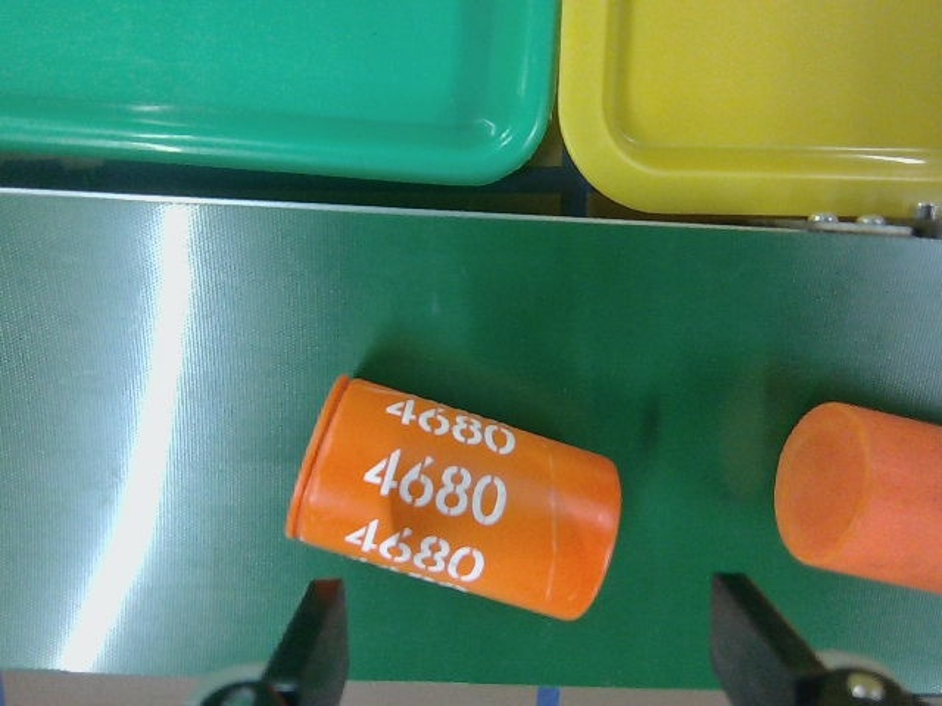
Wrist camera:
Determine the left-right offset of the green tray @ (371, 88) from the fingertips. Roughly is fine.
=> 5 centimeters left or so.
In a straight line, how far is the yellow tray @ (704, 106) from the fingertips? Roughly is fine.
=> The fingertips are 19 centimeters from the yellow tray @ (704, 106).
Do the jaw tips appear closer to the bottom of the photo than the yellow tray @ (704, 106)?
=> Yes.
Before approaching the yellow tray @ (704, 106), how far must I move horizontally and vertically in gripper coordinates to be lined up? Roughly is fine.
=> The in-plane displacement from the gripper axis to the yellow tray @ (704, 106) amounts to 7 centimeters right and 14 centimeters up.
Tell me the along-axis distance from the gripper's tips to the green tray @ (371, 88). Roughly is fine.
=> About 10 centimeters, forward only.
